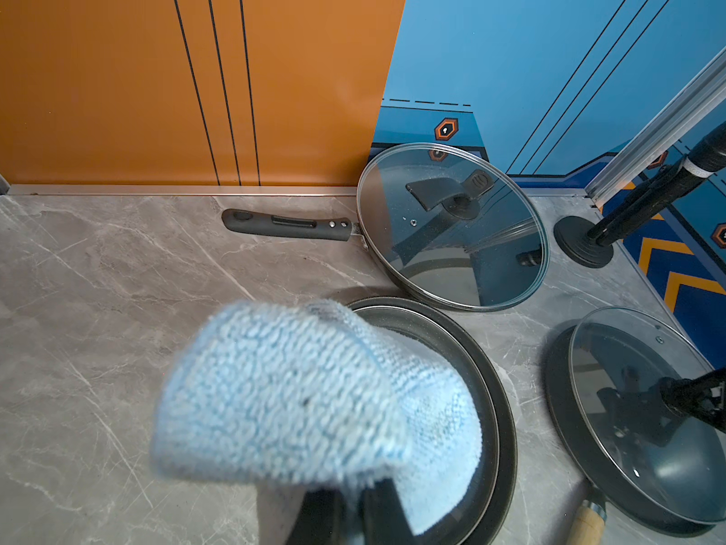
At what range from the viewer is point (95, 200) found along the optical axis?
465 mm

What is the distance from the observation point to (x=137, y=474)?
31.7 cm

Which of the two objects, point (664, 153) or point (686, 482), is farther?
point (664, 153)

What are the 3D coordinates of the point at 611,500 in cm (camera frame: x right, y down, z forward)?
(30.4, 26.1, 38.9)

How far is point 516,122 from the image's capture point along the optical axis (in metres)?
0.58

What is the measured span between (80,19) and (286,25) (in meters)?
0.23

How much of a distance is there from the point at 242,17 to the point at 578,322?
65.8 cm

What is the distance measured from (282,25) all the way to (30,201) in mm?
451

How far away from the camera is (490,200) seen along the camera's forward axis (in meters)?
0.56

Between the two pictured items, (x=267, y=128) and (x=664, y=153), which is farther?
(x=664, y=153)

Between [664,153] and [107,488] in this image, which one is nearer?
[107,488]

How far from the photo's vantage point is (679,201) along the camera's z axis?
0.63 m

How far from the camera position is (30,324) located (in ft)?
1.19

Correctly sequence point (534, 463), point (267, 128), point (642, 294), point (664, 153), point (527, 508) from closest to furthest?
point (527, 508) < point (534, 463) < point (267, 128) < point (642, 294) < point (664, 153)

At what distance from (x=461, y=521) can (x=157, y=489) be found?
0.33 meters

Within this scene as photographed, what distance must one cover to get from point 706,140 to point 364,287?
1.606 ft

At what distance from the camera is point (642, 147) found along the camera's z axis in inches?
25.96

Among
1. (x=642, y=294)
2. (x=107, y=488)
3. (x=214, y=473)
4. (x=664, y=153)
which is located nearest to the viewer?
(x=214, y=473)

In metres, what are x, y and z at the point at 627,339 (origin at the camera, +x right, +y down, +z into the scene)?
(0.430, 0.102, 0.513)

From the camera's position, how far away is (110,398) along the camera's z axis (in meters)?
0.34

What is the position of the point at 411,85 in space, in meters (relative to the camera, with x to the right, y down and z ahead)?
(0.075, -0.275, 0.476)

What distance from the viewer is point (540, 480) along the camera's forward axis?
1.303 ft

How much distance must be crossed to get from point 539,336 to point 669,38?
493 mm
